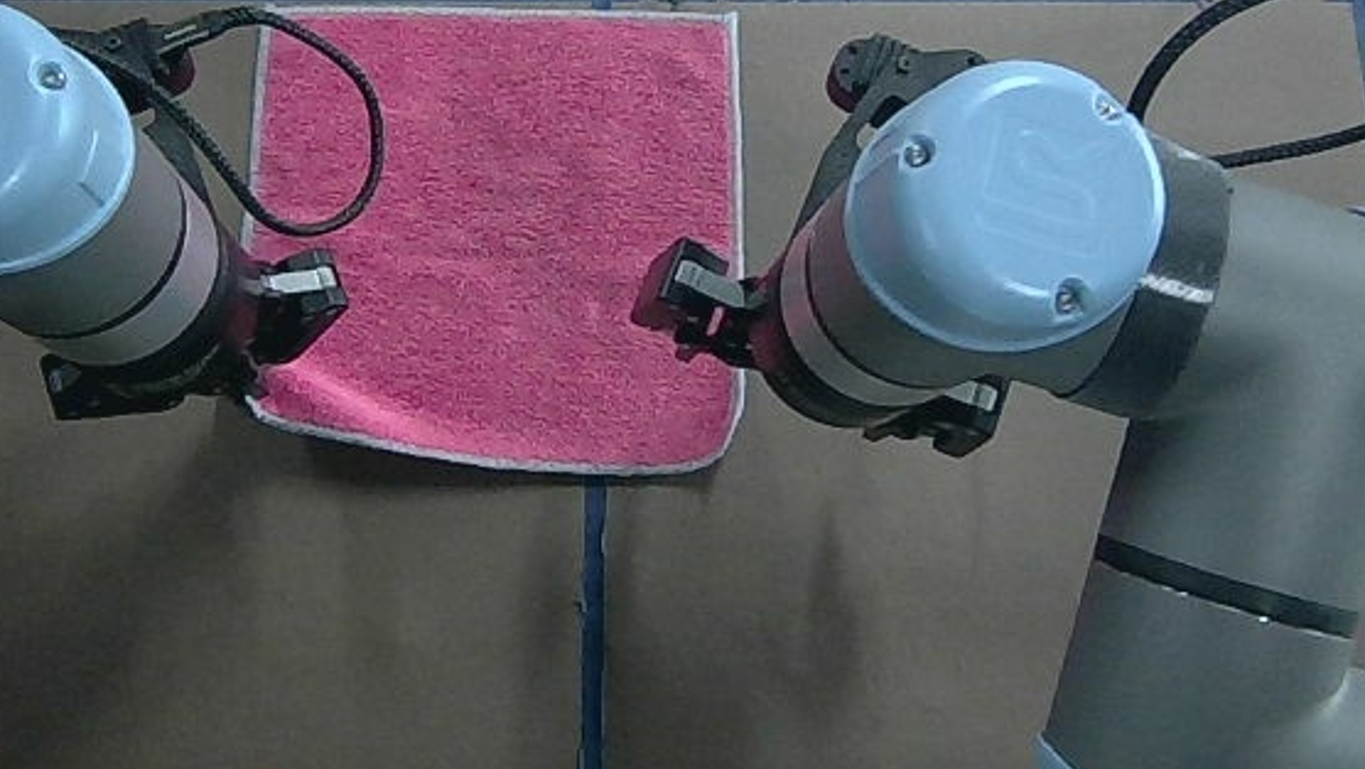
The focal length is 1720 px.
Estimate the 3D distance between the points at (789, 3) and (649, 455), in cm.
25.0
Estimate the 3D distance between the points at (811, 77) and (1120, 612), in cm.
43.9
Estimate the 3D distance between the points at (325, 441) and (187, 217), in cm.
25.7
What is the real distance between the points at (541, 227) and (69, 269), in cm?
35.6
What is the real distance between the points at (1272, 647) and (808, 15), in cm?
48.7
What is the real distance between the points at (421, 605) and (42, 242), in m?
0.352
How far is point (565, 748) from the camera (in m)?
0.765
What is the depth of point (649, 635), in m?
0.786
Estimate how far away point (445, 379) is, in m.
0.821
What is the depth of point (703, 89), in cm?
87.6
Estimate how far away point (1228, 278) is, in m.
0.469
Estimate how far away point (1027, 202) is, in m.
0.447
